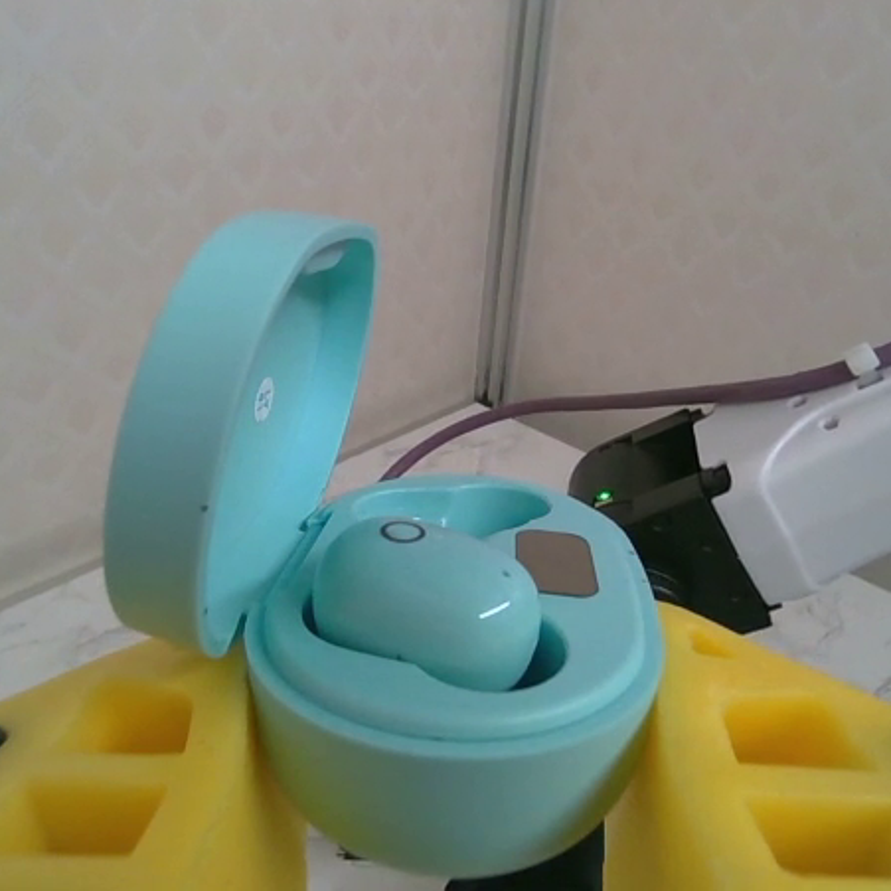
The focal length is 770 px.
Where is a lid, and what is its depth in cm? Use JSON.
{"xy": [247, 372], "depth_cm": 5.4}
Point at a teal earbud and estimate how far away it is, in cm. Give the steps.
Location: (419, 593)
Edges: (321, 562), (538, 636)
Size in the image = sqrt((538 - 321)**2 + (636 - 562)**2) = 229 px
Real size ~ 2.1 cm
Depth = focal length * real size / size in the image = 770 * 2.1 / 229 = 7.1 cm
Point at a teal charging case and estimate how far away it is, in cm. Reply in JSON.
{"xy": [433, 777], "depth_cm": 5.7}
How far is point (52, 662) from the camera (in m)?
0.528
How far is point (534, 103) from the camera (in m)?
0.830
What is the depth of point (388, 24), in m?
0.677
